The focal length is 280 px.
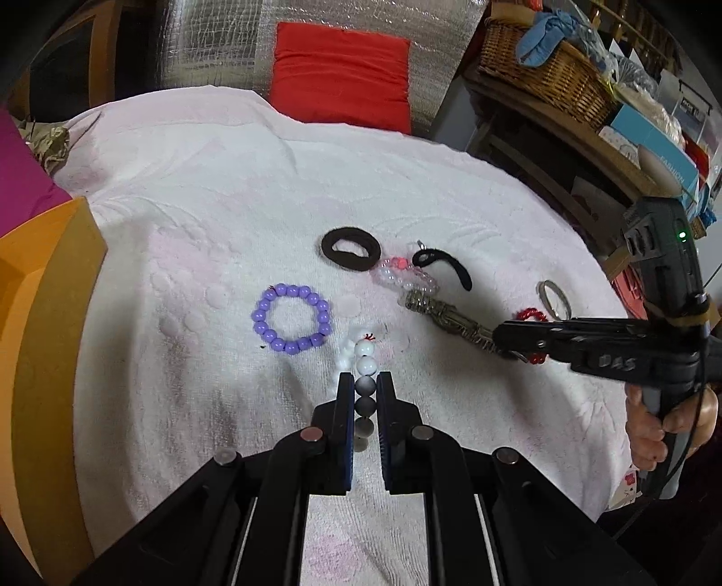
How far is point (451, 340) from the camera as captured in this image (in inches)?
8.19

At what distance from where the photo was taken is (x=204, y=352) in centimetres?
15.6

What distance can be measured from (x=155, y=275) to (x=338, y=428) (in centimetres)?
18.9

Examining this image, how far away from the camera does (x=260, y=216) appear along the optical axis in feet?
0.787

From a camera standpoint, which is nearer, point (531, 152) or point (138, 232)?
point (138, 232)

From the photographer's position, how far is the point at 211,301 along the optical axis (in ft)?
0.586

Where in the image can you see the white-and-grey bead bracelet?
(366, 381)

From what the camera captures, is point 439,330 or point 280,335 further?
point 439,330

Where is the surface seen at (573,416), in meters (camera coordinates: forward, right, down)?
(0.191, 0.203, 0.102)

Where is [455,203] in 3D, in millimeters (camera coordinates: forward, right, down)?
(351, 133, -147)

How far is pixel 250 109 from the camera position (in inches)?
13.59

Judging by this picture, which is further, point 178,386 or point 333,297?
point 333,297

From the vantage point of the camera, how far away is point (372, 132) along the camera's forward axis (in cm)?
47.8

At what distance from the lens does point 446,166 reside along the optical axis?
45.4 cm

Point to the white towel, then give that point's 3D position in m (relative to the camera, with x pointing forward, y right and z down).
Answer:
(190,189), at (0.252, -0.195, -0.138)

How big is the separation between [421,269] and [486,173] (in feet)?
1.451

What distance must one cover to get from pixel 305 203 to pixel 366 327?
0.501 feet

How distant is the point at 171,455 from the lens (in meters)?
0.111

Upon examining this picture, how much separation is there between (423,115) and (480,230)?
789mm
